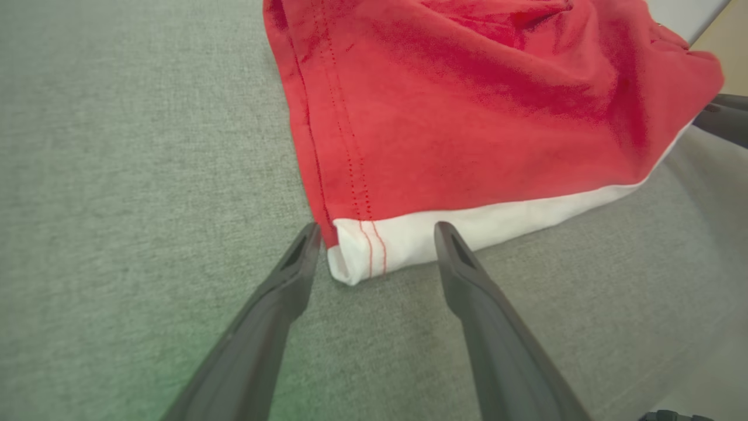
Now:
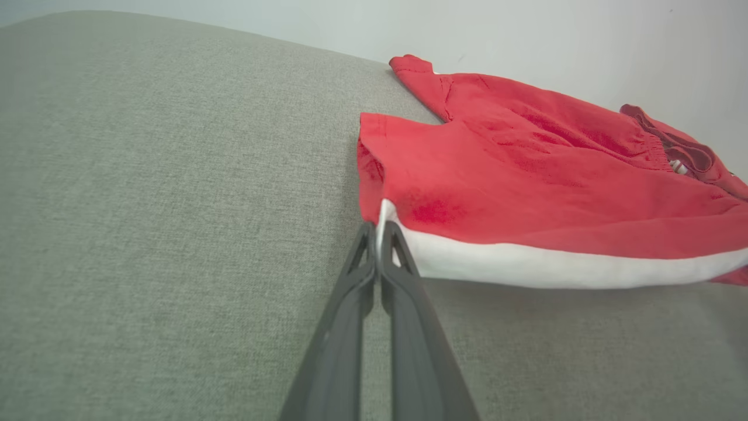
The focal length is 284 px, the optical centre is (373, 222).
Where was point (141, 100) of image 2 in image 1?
out of view
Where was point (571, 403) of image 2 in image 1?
[461, 351]
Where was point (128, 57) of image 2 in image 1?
out of view
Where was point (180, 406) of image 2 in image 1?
out of view
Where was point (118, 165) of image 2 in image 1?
out of view
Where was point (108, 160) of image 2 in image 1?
out of view
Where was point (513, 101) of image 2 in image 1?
out of view
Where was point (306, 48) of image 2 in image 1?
out of view
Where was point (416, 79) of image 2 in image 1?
out of view
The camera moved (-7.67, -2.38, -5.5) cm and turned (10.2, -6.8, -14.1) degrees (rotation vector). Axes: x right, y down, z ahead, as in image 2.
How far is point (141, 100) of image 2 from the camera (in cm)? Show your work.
Same point in image 1: out of view, so can't triangulate
Depth ~ 20.4 cm
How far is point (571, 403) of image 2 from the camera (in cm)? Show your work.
Same point in image 1: (461, 351)
Lens distortion: too large to triangulate
Depth ~ 14.6 cm
